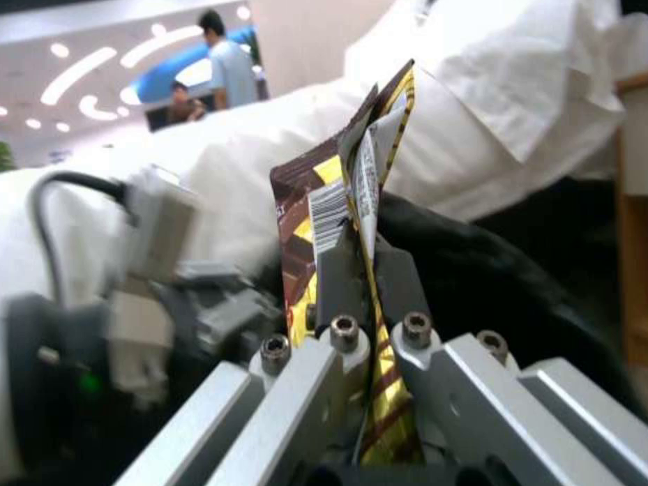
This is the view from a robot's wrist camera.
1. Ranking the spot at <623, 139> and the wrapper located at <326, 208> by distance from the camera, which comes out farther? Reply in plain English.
Between the spot at <623, 139> and the wrapper located at <326, 208>, the more distant from the lens is the spot at <623, 139>.
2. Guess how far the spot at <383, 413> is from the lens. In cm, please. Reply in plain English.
The camera is separated from the spot at <383, 413> by 9.2 cm.
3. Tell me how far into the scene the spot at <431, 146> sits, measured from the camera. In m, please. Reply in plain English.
Measured from the camera, the spot at <431, 146> is 0.533 m away.
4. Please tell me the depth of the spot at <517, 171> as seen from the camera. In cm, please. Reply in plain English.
The distance between the lens and the spot at <517, 171> is 55.8 cm.
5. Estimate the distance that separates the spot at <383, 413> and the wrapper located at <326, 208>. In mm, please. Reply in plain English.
As the crow flies, the spot at <383, 413> to the wrapper located at <326, 208> is 79 mm.
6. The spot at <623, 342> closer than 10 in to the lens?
no
